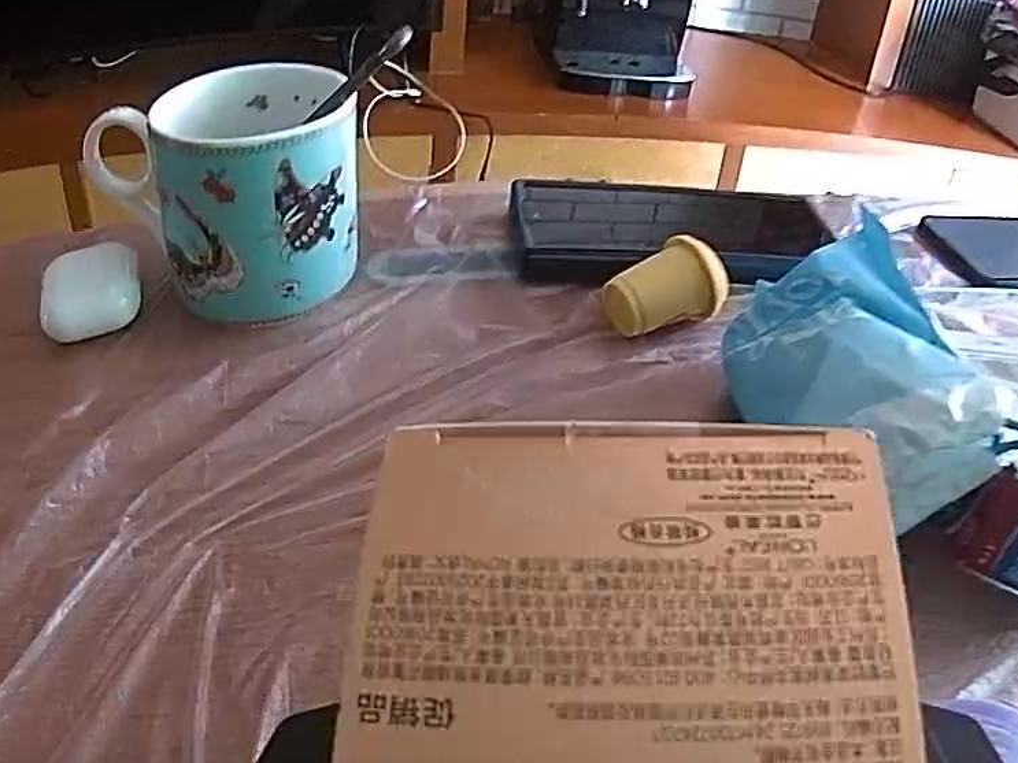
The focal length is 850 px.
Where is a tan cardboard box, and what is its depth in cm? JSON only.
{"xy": [629, 718], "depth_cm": 7.6}
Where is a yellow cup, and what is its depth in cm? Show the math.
Position in the image: (674, 285)
Edge pixels: (616, 329), (719, 257)
Size in the image = sqrt((719 - 616)**2 + (329 - 257)**2) = 126 px
Actual size ~ 5.0 cm
Depth = focal length * actual size / size in the image = 850 * 5.0 / 126 = 33.7 cm
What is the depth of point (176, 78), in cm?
115.6
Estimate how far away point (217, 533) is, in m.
0.23
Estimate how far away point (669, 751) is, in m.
0.07
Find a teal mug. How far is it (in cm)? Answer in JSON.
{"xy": [248, 192], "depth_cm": 26.9}
